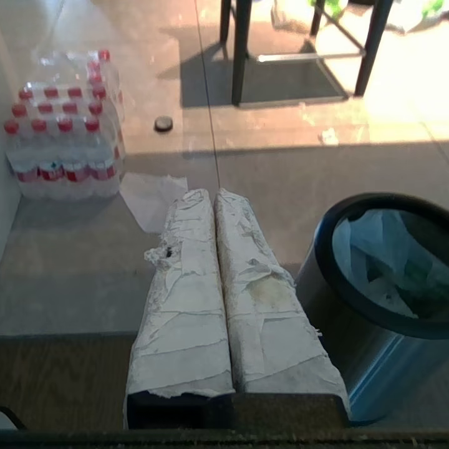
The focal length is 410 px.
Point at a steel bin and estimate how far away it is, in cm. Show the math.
Position in the image: (375, 355)
Edge pixels: (322, 219), (443, 361)
Size in the image = sqrt((443 - 322)**2 + (361 - 219)**2) = 187 px
Physical size ~ 21.6 cm
Distance from the camera = focal length * physical size / size in the image = 410 * 21.6 / 187 = 47.4 cm
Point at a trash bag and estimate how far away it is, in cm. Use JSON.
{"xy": [390, 265], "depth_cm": 59.3}
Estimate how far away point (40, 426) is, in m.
0.708
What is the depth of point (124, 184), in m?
1.057
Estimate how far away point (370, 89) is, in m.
1.304
